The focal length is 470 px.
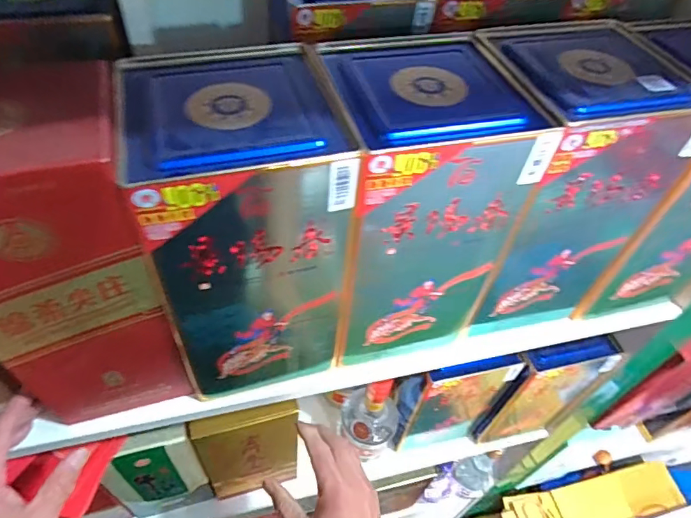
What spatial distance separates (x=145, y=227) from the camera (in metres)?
0.274

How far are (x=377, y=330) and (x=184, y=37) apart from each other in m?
0.402

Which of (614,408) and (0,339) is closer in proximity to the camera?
(0,339)

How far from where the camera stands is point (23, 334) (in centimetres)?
31.7

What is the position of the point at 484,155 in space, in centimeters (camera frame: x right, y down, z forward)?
(9.1, -6.8, 31.7)

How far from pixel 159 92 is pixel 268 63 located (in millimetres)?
83

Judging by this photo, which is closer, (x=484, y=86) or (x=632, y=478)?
(x=484, y=86)

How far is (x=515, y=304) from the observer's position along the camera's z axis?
0.503 m

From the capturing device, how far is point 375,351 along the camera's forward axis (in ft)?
1.615

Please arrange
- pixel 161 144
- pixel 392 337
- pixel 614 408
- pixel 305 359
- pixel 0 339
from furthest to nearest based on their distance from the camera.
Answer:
pixel 614 408
pixel 305 359
pixel 392 337
pixel 0 339
pixel 161 144

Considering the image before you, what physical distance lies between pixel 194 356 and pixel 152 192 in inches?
7.16

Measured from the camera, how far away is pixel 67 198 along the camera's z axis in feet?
0.817

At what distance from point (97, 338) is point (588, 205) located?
407 millimetres

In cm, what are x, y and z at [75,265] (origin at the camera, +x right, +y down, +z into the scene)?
(-17.0, 0.4, 29.0)

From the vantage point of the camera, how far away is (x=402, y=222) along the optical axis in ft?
1.133

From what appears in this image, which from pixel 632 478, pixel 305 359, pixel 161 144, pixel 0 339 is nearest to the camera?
pixel 161 144

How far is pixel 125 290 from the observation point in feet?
1.043

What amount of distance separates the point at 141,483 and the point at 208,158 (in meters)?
0.527

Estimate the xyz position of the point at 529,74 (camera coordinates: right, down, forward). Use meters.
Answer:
(0.140, -0.142, 0.372)

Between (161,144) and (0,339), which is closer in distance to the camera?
(161,144)

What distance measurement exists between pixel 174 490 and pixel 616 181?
67.5cm

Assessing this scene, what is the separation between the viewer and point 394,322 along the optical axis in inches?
17.57

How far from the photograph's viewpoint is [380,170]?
0.985ft
